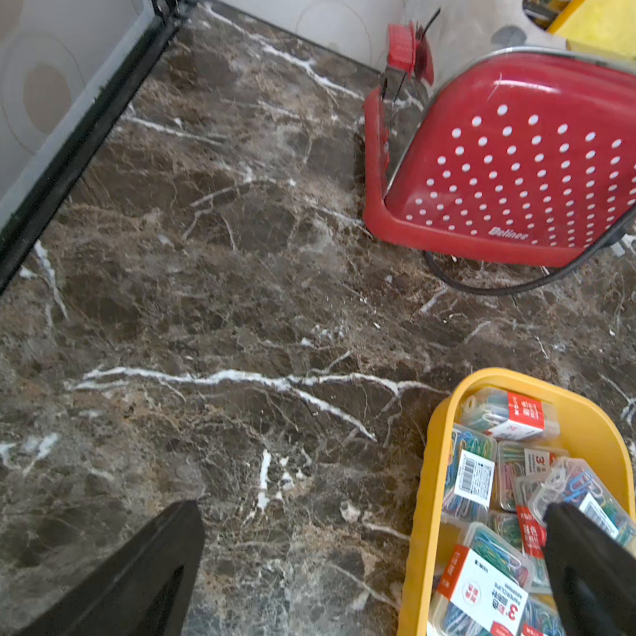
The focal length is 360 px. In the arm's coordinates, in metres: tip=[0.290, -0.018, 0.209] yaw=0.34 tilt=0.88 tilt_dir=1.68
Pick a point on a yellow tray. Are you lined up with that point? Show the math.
Yellow tray: pixel (592, 440)
Where the gripper would land, going straight down: (301, 487)
Offset right in the image ≈ 0.242 m
Offset up in the image ≈ 0.033 m
Image right, in the arm's axes = (cos(yaw), sin(yaw)) = (cos(0.34), sin(0.34)) = (0.943, 0.333)
Image up, in the arm's axes = (-sin(yaw), cos(yaw)) = (-0.333, 0.943)
Move = offset right × image right + offset up × image up = 0.242 × (0.943, 0.333) + 0.033 × (-0.333, 0.943) = (0.217, 0.112) m
New position = tip + move = (0.290, -0.018) + (0.217, 0.112) = (0.507, 0.094) m
Length of the move = √(0.217² + 0.112²) = 0.244 m
Lined up (within 0.02 m)? 0.244 ≥ 0.02, so no
